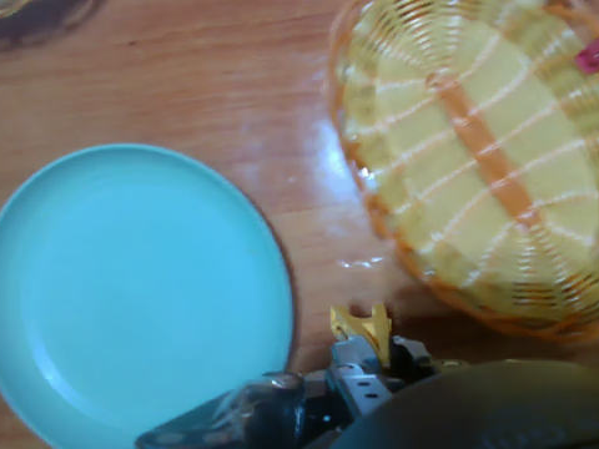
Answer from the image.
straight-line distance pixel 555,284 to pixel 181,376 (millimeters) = 229
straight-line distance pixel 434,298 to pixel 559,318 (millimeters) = 67
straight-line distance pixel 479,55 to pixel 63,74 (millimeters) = 262
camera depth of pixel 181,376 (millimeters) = 357
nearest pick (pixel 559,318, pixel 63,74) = pixel 559,318
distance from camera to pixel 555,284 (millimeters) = 318
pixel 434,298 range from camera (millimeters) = 340
